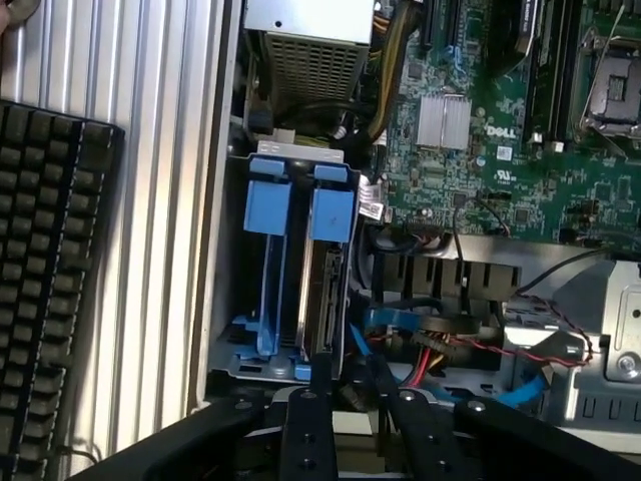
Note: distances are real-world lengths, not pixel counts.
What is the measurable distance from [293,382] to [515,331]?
165mm

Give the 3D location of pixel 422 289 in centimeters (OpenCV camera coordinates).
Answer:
(7.1, 3.0, 27.3)

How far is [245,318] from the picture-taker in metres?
0.243

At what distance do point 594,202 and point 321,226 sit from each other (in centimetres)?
27.6

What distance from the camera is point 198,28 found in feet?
1.162

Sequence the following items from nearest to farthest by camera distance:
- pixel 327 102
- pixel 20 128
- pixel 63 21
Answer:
pixel 327 102 → pixel 20 128 → pixel 63 21

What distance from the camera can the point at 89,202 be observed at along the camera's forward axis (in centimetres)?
32.0

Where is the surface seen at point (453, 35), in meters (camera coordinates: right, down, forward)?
(0.113, -0.178, 0.333)

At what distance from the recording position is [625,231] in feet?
1.173

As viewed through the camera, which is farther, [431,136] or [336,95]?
[431,136]

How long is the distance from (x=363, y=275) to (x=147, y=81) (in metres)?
0.261

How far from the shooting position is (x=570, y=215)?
354mm

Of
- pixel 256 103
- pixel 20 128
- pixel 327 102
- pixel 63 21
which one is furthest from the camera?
pixel 63 21

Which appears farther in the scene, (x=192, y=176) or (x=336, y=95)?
(x=192, y=176)

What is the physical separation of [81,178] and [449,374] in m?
0.318

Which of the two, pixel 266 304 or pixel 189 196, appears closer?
pixel 266 304

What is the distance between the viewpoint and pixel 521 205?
35.1 centimetres

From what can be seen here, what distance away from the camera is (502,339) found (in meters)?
0.270

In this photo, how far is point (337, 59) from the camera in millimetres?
213

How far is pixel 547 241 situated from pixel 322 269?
250 millimetres

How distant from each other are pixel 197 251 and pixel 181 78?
15.7cm

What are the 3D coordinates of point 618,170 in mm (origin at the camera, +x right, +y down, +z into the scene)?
(272, -67, 355)

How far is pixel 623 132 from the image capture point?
0.345 meters
